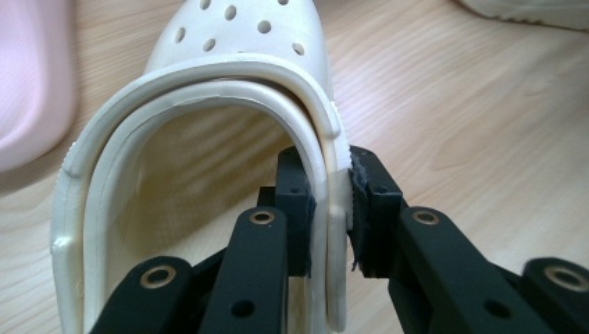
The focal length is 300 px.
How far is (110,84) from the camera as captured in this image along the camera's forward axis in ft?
0.656

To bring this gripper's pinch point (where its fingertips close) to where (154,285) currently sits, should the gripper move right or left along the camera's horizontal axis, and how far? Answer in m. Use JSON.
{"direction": "left", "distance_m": 0.036}

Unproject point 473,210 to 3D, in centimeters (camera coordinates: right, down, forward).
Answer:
(12.9, 3.1, 21.7)

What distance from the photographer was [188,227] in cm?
17.7

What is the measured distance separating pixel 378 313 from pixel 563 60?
0.302m

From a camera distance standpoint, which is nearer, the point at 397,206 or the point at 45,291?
the point at 397,206

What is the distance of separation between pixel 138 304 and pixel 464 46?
313mm

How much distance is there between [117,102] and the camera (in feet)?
0.276

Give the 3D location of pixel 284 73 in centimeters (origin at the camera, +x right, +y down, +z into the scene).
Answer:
(-0.3, -2.8, 9.1)

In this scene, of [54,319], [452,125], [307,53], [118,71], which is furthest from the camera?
[452,125]

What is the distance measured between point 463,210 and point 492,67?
0.471 feet

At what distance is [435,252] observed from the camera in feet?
0.204

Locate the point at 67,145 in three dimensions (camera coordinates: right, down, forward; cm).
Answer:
(-13.8, -1.3, 18.2)

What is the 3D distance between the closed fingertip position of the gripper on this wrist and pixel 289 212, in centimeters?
3.5

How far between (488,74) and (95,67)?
0.313 m

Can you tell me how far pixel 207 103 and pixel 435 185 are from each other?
185 mm

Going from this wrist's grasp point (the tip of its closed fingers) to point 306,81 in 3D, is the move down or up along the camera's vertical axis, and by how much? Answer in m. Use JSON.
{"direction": "up", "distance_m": 0.033}

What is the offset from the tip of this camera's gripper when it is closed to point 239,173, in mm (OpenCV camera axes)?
(-45, -4, 79)

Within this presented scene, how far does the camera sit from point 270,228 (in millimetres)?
70

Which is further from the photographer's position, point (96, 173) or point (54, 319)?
point (54, 319)

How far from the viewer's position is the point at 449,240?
6.6 centimetres

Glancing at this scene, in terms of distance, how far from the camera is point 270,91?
0.090m

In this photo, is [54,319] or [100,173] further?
[54,319]

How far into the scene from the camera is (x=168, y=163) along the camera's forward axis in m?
0.178

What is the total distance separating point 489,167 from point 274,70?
0.699 feet

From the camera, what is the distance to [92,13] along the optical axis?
0.706ft

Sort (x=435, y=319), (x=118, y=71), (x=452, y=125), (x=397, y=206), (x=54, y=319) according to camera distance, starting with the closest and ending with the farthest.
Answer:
1. (x=435, y=319)
2. (x=397, y=206)
3. (x=54, y=319)
4. (x=118, y=71)
5. (x=452, y=125)
